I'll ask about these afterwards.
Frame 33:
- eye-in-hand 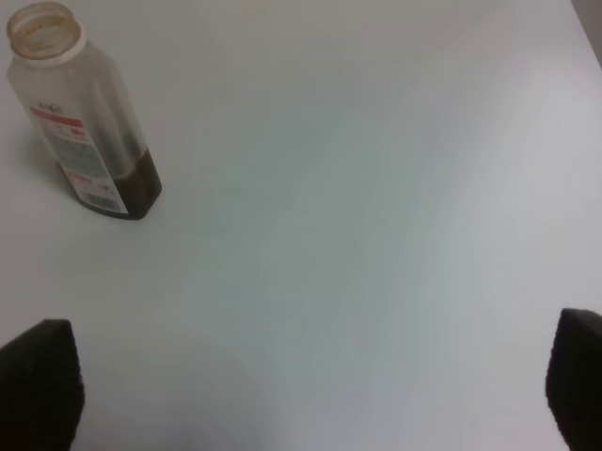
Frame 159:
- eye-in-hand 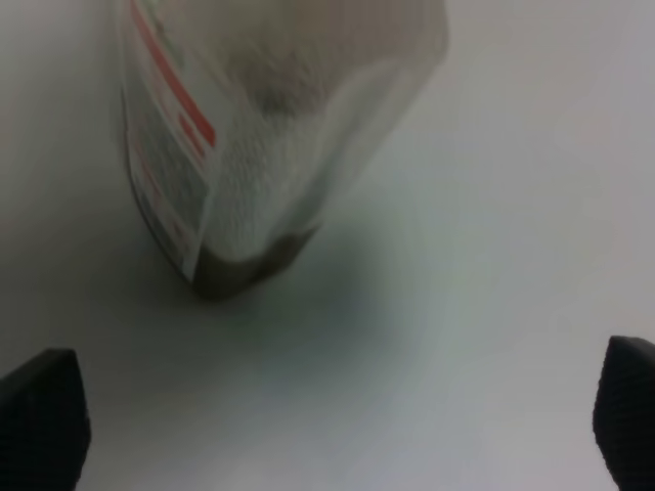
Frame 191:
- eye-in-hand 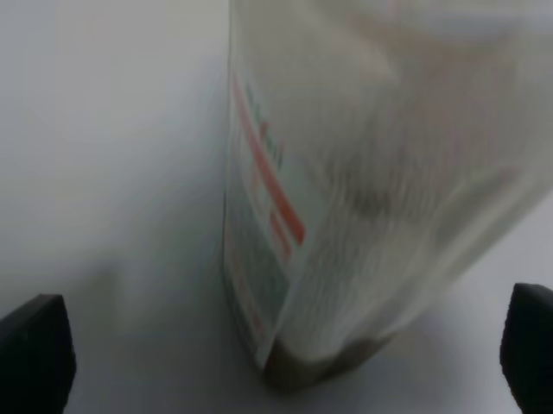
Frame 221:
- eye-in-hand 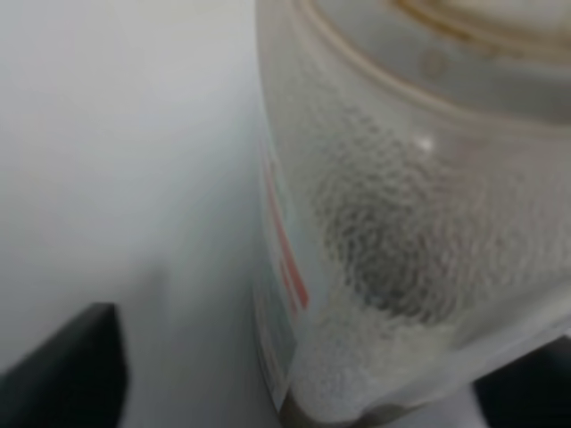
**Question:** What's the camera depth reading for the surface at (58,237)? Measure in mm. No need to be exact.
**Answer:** 176

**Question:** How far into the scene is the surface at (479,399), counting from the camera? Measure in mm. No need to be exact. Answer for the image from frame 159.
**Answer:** 214

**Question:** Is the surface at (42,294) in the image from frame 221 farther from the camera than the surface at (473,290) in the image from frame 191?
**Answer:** No

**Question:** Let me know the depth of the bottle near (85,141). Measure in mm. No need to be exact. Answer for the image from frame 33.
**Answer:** 357

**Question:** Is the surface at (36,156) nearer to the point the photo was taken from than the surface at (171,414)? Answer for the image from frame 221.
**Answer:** No

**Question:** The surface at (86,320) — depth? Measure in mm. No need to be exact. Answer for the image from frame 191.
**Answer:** 167

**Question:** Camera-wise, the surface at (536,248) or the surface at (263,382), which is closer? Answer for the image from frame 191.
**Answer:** surface at (263,382)

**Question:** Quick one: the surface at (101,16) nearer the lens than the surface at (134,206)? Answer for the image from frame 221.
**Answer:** No

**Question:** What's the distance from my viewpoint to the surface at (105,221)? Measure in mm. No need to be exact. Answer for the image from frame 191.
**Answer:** 187

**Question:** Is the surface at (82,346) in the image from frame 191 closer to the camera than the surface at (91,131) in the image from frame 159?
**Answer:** Yes

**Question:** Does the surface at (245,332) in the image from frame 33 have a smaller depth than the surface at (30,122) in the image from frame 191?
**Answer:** No

